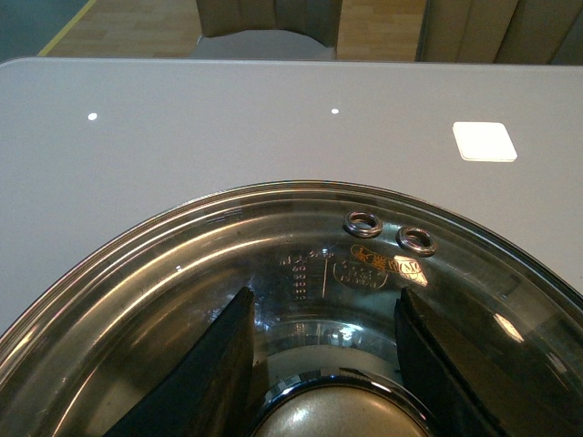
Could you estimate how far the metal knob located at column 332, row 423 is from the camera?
7.0 centimetres
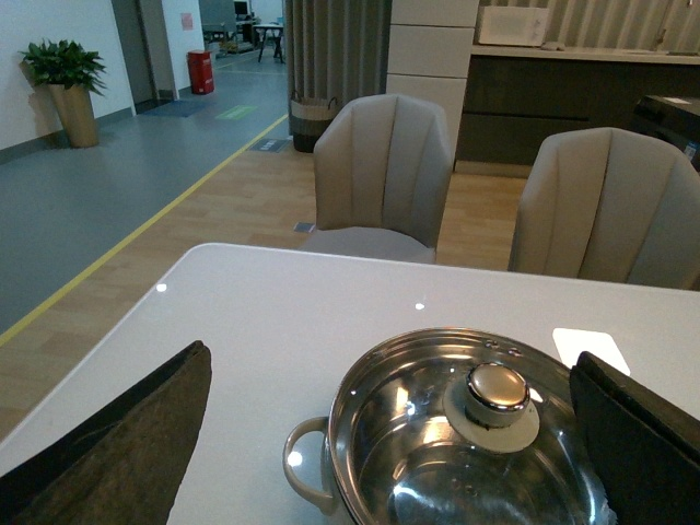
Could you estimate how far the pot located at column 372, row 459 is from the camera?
37.8 centimetres
